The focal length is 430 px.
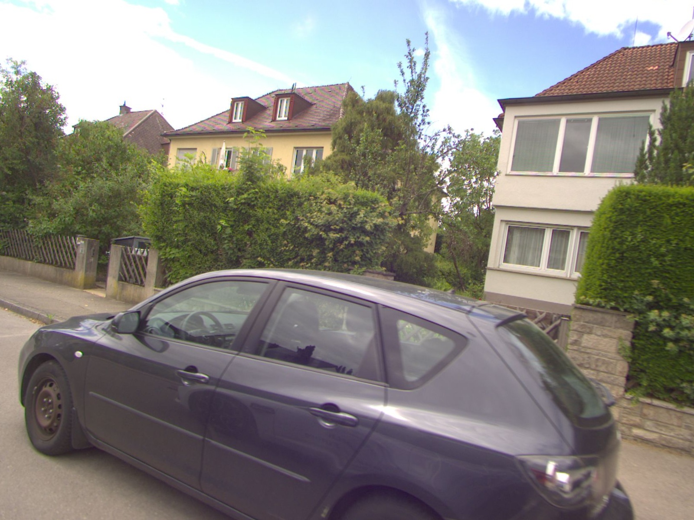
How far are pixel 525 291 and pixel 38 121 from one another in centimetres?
1524

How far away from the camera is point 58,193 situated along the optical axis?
1182 cm

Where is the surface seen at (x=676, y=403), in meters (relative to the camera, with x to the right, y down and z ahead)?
(3.34, 1.40, 4.24)

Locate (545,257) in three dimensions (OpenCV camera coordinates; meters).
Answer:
(5.79, -0.06, 12.38)

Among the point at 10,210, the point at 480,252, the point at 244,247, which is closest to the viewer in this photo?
the point at 244,247

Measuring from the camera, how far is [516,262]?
512 inches

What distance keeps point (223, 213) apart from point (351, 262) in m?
2.63

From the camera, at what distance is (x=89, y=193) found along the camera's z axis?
11699 mm

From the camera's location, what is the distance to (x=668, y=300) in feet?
14.0

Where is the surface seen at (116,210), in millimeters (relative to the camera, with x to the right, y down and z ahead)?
(-6434, -1316, 12100)

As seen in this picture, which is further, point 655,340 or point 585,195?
point 585,195

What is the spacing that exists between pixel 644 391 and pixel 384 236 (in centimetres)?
382

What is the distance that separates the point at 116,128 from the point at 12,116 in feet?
10.6

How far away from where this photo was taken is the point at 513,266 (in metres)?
12.8

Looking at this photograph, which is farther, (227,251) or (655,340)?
(227,251)

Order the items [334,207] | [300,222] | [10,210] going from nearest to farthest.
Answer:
[334,207]
[300,222]
[10,210]

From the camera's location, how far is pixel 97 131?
12.8 m

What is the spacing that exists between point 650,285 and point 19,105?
1451 centimetres

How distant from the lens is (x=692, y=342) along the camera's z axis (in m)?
4.15

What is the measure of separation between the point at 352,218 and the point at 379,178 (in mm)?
6233

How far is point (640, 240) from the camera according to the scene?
4.33 m

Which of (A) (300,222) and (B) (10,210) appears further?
(B) (10,210)

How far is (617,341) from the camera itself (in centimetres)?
446
